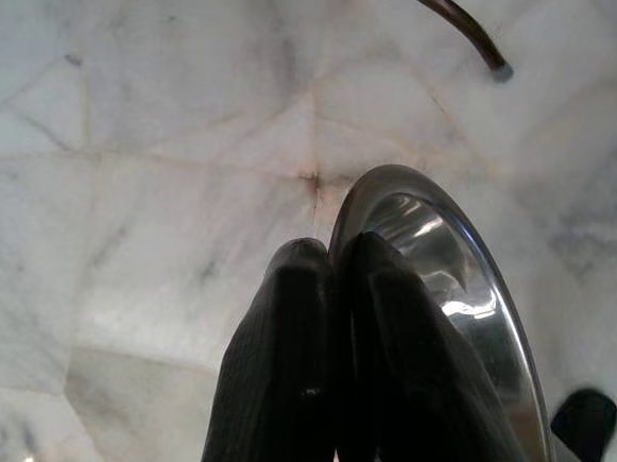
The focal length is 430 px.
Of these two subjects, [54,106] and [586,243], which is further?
[54,106]

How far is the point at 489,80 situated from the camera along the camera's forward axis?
2.145 feet

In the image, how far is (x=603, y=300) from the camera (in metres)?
0.629

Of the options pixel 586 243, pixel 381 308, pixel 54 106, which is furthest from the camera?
pixel 54 106

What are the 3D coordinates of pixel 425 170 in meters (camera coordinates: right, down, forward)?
(0.178, -0.092, 0.659)

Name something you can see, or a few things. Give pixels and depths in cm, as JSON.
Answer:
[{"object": "steel bowl", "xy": [459, 290], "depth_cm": 17.2}]

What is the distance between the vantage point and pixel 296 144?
67.9 cm

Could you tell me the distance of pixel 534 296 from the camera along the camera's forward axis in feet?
2.096

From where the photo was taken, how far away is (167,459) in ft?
2.275

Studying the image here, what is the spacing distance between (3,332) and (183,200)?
40.2cm

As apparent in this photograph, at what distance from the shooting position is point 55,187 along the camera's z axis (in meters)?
0.748

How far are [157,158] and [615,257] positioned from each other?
72.0cm

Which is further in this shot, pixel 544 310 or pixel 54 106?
pixel 54 106

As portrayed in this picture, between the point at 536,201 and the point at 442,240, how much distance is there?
55.9 cm

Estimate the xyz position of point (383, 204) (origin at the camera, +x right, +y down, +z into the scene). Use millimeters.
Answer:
(24, -8, 137)

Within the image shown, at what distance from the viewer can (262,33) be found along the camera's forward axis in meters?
0.704

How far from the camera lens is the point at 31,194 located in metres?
0.760

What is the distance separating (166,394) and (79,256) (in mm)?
275
